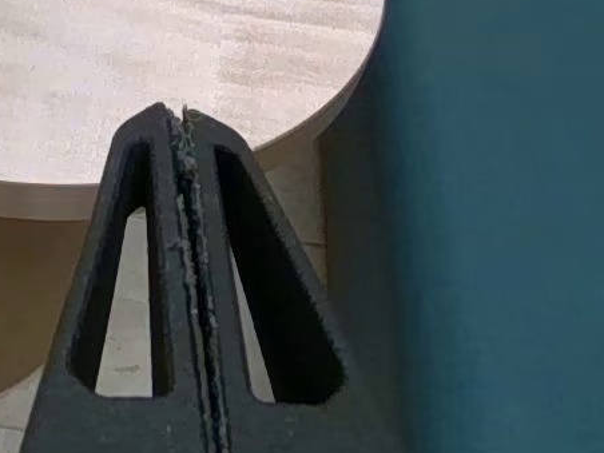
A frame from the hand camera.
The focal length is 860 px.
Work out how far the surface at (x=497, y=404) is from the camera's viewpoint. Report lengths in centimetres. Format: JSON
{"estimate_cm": 57.4}
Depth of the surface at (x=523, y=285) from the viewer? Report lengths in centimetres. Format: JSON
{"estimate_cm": 62.8}
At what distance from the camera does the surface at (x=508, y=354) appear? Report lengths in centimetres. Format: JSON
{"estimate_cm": 59.5}
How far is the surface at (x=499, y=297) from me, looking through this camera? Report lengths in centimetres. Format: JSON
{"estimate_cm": 61.7}
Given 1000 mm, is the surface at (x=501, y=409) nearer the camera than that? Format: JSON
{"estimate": true}
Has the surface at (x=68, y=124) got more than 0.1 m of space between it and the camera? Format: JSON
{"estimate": true}
